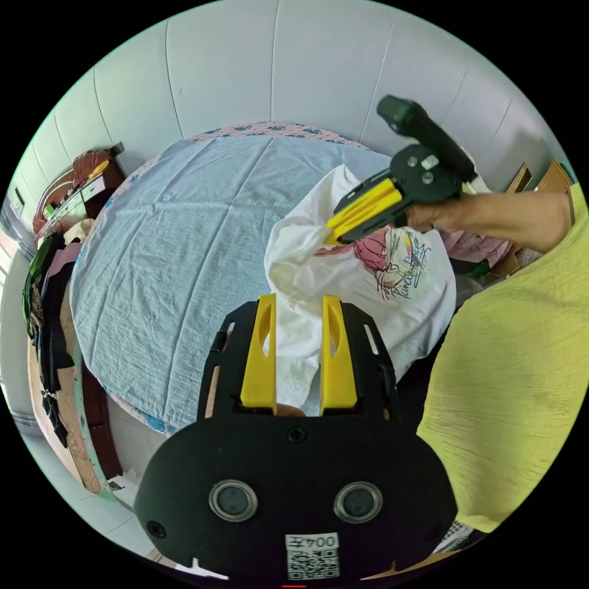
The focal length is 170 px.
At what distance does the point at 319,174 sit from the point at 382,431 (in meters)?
0.748

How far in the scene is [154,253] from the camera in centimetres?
40.7

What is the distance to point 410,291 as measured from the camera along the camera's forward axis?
385 mm

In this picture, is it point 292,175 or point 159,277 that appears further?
point 292,175

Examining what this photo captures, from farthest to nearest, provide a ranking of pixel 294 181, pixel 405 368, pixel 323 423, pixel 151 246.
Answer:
pixel 294 181
pixel 151 246
pixel 405 368
pixel 323 423

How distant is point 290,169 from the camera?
22.50 inches

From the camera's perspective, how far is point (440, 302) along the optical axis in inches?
14.41

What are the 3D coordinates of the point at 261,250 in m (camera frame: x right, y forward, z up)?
(-0.089, 0.423, 0.124)

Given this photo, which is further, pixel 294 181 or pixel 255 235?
pixel 294 181

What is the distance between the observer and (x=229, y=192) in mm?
499

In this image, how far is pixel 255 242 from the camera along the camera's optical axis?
43.2 centimetres

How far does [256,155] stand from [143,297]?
73.4 centimetres

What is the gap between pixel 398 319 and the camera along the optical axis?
0.360 m

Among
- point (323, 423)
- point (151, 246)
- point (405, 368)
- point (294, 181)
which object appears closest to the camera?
point (323, 423)

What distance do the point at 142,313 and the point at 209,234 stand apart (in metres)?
0.284

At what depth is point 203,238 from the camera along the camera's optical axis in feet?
1.405

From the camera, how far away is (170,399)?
0.285m

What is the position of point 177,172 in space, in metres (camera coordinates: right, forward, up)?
(-0.555, 0.559, 0.591)

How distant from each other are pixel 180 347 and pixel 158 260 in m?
0.271

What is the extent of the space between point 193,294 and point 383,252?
1.646 feet

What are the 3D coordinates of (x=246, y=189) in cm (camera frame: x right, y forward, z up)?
(-17.0, 50.7, 37.7)

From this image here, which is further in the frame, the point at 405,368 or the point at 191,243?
the point at 191,243

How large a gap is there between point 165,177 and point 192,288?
0.684 m
